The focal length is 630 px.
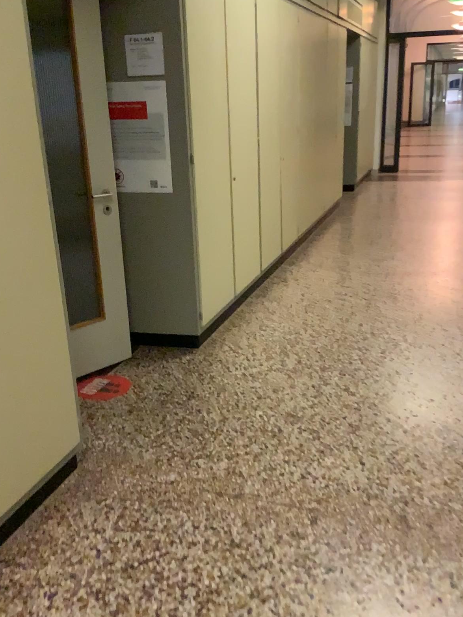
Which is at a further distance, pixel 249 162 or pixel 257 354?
pixel 249 162

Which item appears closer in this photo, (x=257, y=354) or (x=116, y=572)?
(x=116, y=572)

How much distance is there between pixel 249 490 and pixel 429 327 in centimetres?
207

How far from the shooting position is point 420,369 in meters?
3.47

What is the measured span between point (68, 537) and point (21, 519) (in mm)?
196

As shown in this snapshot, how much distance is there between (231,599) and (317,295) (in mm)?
3006

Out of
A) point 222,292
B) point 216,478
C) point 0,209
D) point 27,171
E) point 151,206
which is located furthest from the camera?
point 222,292

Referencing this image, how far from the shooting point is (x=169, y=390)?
3.32 m

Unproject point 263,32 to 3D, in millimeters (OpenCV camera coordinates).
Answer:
(234, -2002, 4499)

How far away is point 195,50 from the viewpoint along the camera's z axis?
339cm

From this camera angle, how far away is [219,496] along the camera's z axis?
2.44 m

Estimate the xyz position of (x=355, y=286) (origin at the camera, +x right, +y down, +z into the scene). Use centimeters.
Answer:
(97, -17, 488)

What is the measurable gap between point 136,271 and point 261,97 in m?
1.74

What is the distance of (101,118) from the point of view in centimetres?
326

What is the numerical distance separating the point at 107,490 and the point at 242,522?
57 centimetres

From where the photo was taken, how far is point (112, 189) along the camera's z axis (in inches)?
133

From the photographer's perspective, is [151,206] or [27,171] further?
[151,206]

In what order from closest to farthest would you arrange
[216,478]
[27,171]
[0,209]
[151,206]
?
[0,209] → [27,171] → [216,478] → [151,206]

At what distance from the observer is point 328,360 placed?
3.63 m

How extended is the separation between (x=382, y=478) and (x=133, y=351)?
1801 millimetres

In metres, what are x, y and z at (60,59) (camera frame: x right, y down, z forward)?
(-0.96, -1.39, 3.47)

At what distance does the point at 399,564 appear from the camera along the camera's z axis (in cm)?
207

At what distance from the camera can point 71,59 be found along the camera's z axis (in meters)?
3.38
